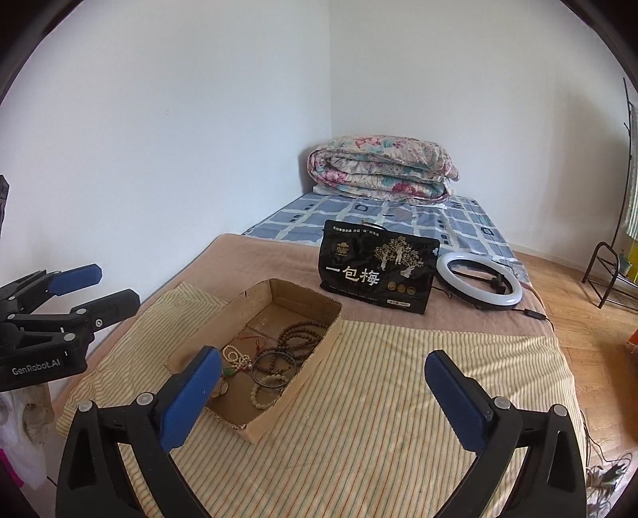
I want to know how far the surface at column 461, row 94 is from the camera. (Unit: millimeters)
1025 mm
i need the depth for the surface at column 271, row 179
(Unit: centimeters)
95.8 cm
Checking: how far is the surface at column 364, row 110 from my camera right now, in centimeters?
131.5 cm
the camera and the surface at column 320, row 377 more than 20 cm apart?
yes
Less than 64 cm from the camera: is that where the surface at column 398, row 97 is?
no
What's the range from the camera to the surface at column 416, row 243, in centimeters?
42.7 cm
